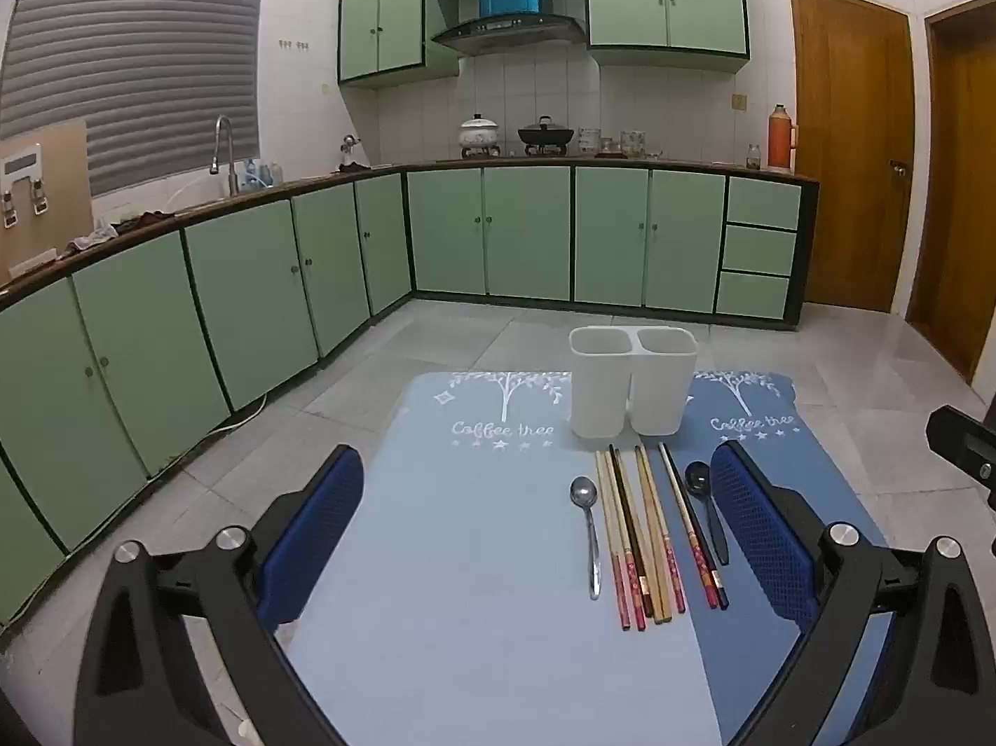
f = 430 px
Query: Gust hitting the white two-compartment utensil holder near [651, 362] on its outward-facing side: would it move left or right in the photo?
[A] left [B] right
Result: A
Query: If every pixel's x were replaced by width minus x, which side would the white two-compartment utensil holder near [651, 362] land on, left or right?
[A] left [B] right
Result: A
